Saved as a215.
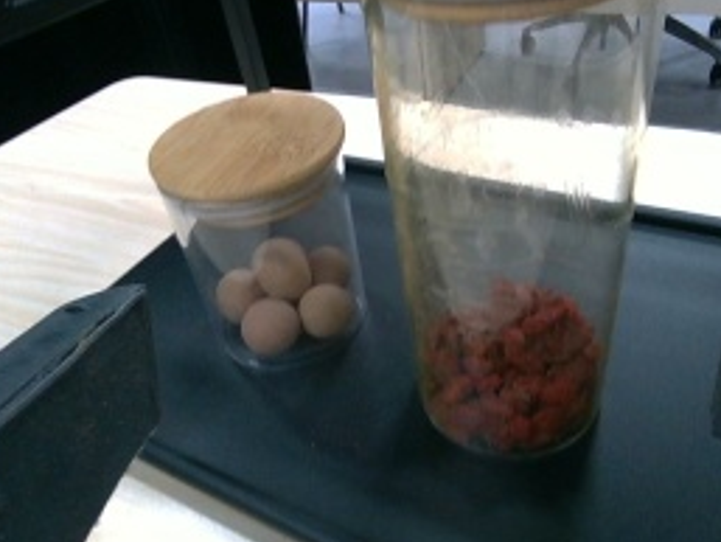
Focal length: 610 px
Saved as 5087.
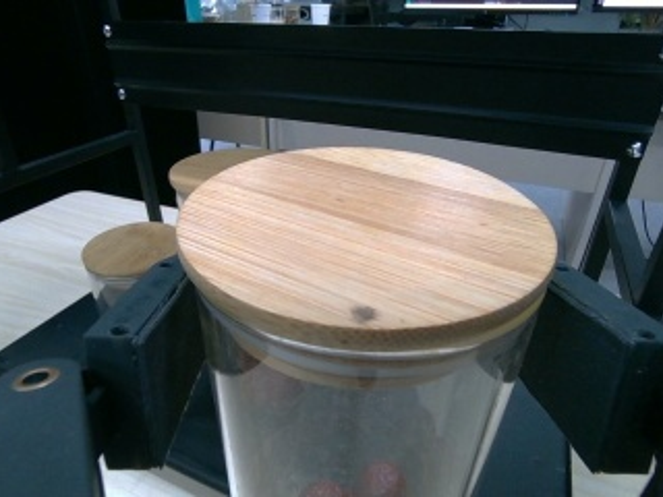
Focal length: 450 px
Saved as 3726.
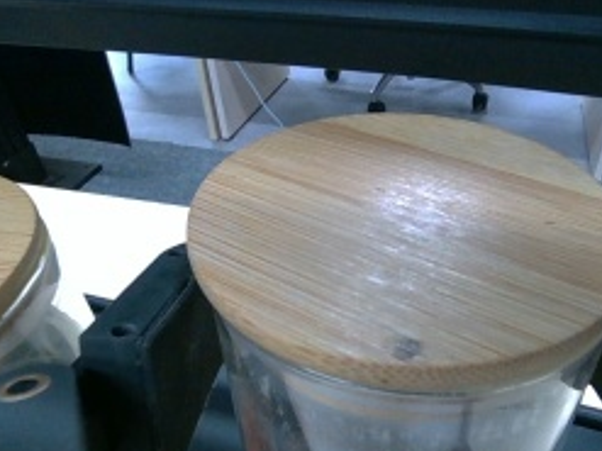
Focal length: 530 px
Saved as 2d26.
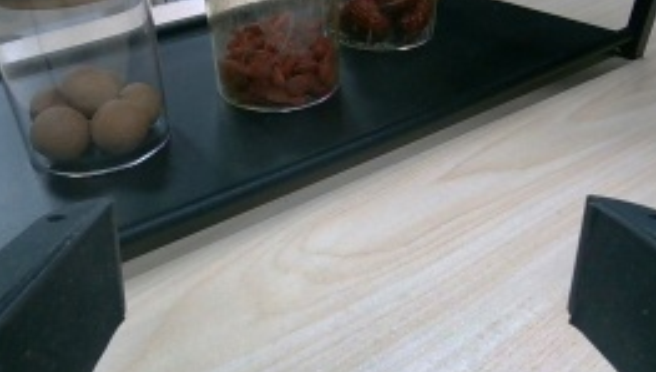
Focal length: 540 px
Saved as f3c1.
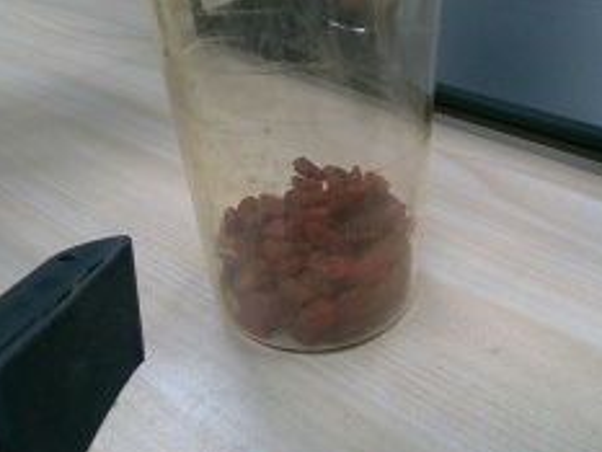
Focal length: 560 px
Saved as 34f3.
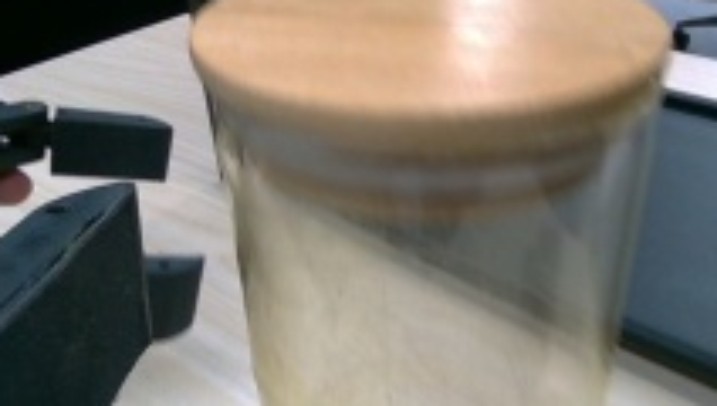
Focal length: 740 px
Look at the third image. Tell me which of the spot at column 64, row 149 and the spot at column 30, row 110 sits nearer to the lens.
The spot at column 30, row 110.

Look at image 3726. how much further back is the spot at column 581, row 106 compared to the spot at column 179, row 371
Around 175 centimeters.

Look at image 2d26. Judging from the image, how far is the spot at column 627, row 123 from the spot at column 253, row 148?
Around 18 centimeters.

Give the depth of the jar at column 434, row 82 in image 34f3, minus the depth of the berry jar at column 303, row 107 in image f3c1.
-3 centimeters.

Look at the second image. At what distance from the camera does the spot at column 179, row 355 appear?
Around 8 centimeters.

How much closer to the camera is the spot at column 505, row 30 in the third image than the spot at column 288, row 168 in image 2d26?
8 centimeters.

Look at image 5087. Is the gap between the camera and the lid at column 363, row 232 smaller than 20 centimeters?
Yep.

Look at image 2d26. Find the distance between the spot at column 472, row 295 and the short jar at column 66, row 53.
Around 17 centimeters.

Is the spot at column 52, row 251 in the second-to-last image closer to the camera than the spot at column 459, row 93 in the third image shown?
Yep.

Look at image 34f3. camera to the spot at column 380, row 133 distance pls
Around 8 centimeters.

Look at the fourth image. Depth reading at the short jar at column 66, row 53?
Around 19 centimeters.

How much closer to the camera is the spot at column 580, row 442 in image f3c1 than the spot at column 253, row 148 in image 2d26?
11 centimeters.

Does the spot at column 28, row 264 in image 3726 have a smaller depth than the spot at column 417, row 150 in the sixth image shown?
Nope.

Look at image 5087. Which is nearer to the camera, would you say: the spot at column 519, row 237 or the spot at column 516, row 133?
The spot at column 519, row 237.

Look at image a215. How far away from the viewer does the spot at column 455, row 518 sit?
Around 19 centimeters.

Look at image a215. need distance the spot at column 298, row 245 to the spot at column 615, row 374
Around 12 centimeters.

